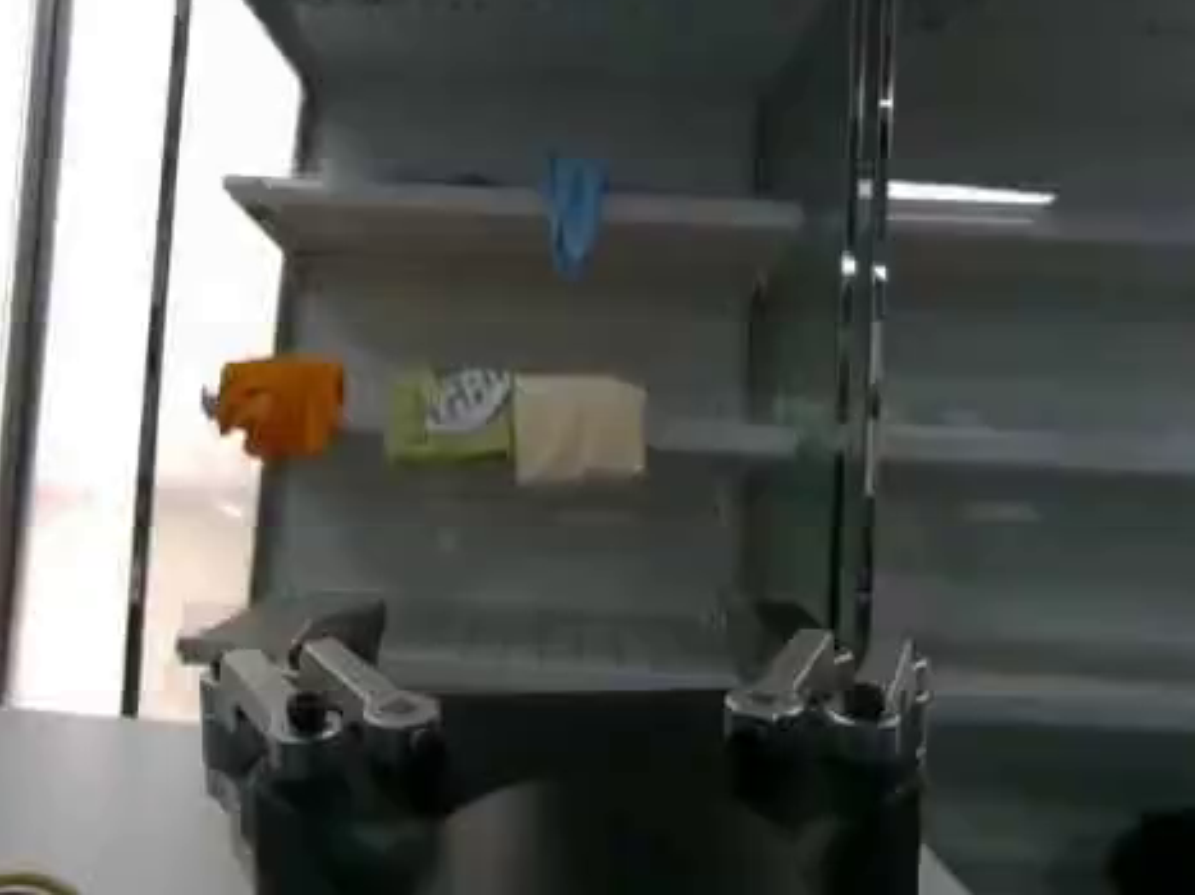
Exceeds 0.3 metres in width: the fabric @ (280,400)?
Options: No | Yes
No
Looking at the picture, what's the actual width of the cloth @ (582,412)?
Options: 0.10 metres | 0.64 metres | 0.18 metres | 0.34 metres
0.18 metres
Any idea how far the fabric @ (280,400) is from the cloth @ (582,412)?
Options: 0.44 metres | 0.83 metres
0.44 metres
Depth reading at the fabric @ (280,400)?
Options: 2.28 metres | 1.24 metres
1.24 metres
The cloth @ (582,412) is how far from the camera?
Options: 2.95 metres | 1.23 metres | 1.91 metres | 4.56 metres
1.23 metres
